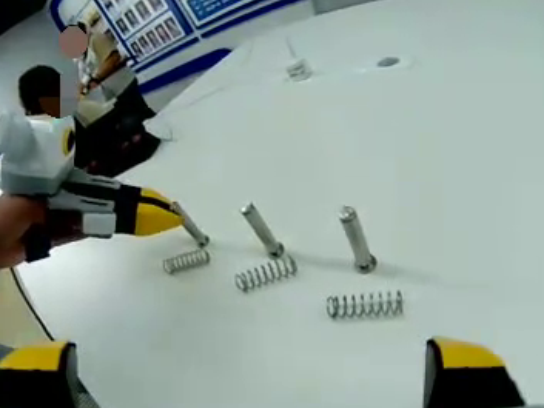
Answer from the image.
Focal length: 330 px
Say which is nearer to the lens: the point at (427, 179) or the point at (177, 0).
The point at (427, 179).
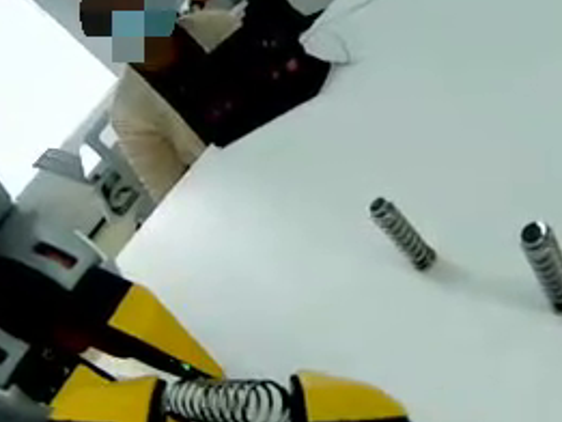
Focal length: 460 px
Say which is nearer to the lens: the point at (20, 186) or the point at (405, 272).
The point at (405, 272).
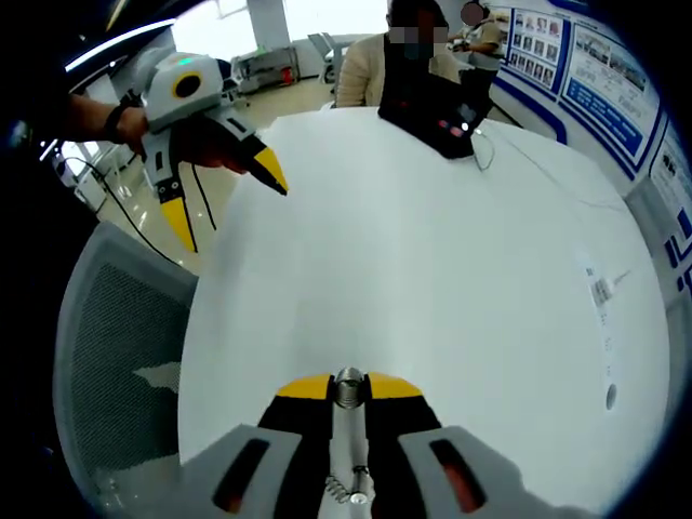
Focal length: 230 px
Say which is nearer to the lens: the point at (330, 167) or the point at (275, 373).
The point at (275, 373).
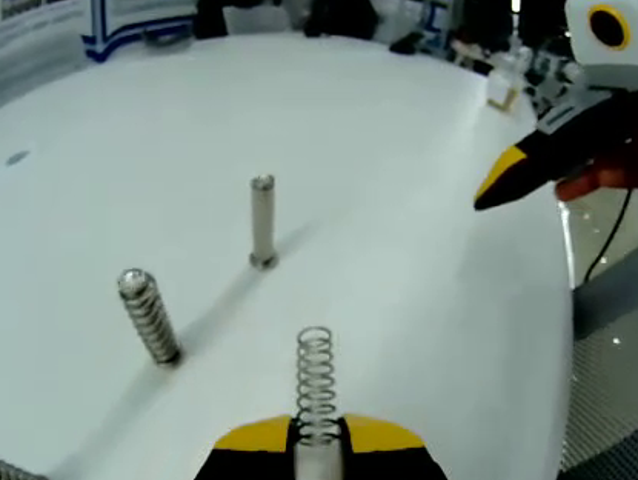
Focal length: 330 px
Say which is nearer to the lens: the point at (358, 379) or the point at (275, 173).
The point at (358, 379).
